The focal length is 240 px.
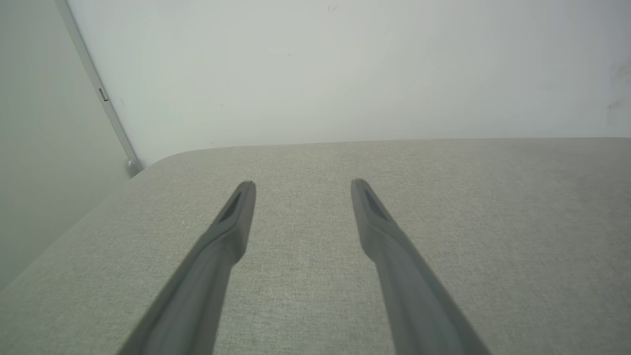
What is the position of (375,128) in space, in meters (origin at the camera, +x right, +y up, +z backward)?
(0.169, 0.118, -0.676)

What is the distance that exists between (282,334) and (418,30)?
64.4 cm

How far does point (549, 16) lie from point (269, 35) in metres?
0.652

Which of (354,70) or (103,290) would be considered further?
(354,70)

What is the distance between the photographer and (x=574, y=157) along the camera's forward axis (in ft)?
1.251

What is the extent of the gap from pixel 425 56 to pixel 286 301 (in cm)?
61.3

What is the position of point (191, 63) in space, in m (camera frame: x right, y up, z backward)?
(-0.334, 0.288, -0.637)

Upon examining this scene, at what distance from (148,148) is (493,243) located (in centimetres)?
93.7

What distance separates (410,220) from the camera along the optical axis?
28.0 cm

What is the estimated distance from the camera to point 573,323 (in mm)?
178

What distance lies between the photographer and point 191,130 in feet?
2.433

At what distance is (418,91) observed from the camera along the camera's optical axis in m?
0.619

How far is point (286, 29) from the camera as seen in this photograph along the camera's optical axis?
579mm

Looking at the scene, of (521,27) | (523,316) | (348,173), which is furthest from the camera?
(521,27)

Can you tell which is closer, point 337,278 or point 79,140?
point 337,278

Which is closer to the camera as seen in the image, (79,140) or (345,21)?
(345,21)

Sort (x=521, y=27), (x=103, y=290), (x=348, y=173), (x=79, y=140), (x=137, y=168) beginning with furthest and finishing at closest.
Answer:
(x=137, y=168) → (x=79, y=140) → (x=521, y=27) → (x=348, y=173) → (x=103, y=290)

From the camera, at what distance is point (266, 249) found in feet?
0.850

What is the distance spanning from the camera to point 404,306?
6.0 centimetres

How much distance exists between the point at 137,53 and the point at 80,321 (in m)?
0.685

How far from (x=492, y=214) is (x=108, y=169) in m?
0.947

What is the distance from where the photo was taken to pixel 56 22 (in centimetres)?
55.8

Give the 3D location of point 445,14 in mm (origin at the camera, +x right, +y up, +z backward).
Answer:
(295, 357, -534)
